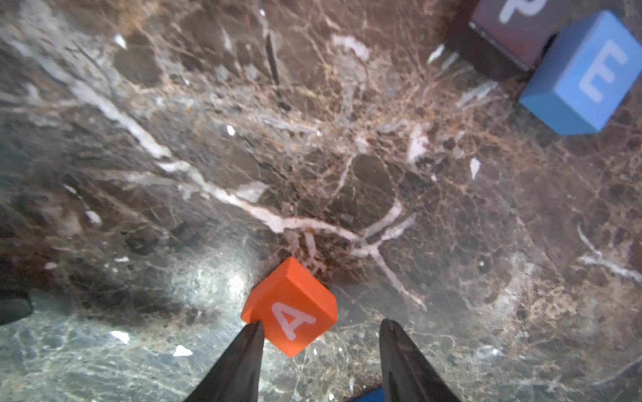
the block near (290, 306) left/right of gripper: left
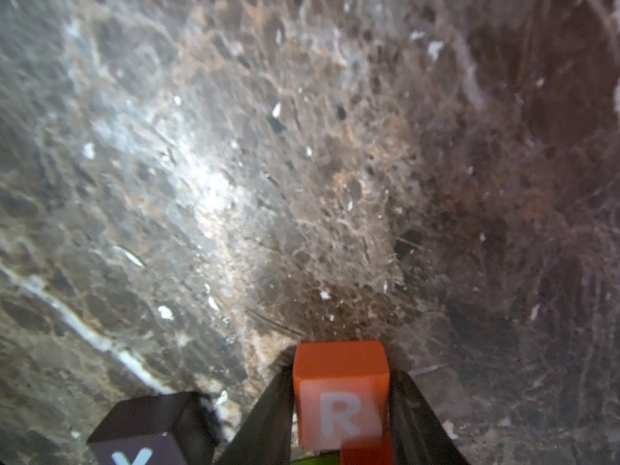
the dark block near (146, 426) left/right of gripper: left
